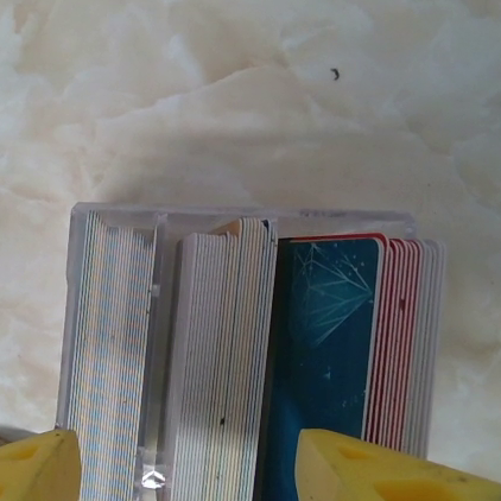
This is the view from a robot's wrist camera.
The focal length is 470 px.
<question>fingers to the blue card at x=328, y=343 how far
Options: 3.3 inches | 1.6 inches</question>
<answer>1.6 inches</answer>
